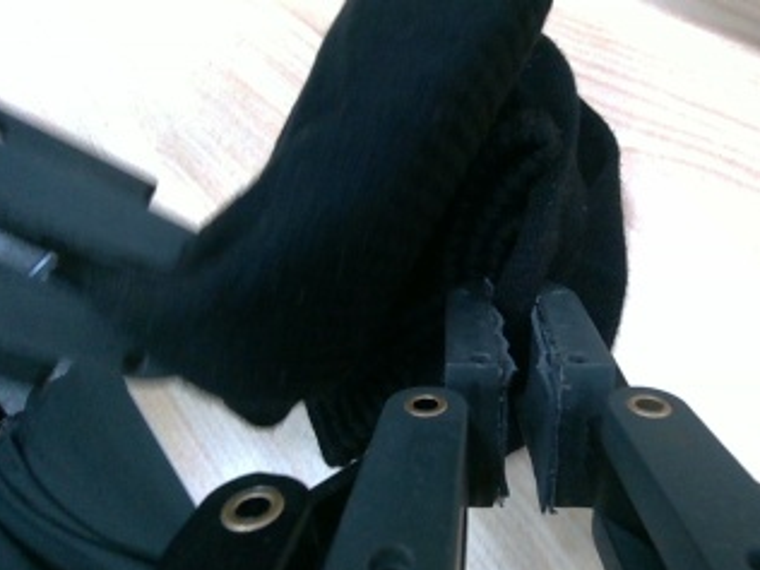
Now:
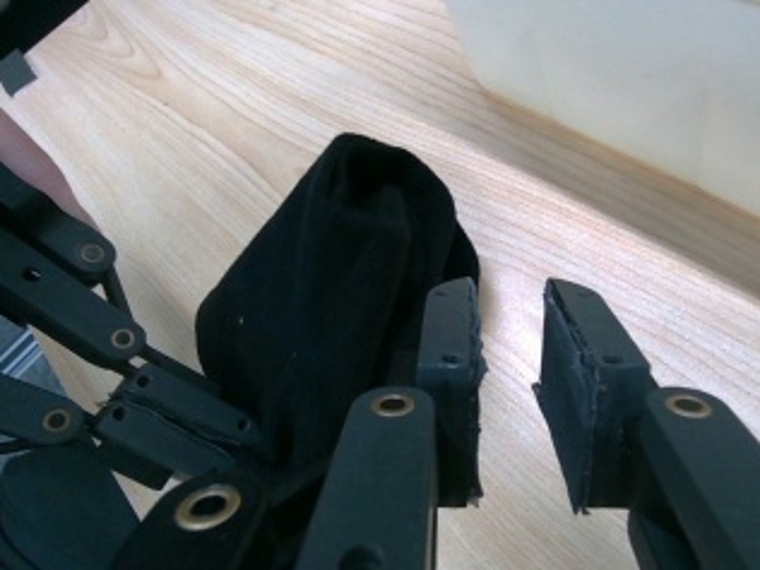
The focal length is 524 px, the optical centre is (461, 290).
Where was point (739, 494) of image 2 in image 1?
on the gripper
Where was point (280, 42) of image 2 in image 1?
out of view
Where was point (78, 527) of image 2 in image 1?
[111, 470]
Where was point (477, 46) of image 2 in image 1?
out of view
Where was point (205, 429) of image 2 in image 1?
moved
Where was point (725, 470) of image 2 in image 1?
on the gripper
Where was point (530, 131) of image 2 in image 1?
out of view
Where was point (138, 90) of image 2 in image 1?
out of view
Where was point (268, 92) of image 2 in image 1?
out of view
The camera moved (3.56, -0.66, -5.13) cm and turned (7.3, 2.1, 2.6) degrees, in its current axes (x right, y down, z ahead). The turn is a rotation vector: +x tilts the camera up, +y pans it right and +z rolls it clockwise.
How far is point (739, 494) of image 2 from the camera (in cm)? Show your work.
Same point in image 1: it moves with the camera, so can't triangulate
Estimated depth ~ 5.4 cm
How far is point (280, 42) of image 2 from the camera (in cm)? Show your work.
Same point in image 1: out of view, so can't triangulate
Estimated depth ~ 27.5 cm
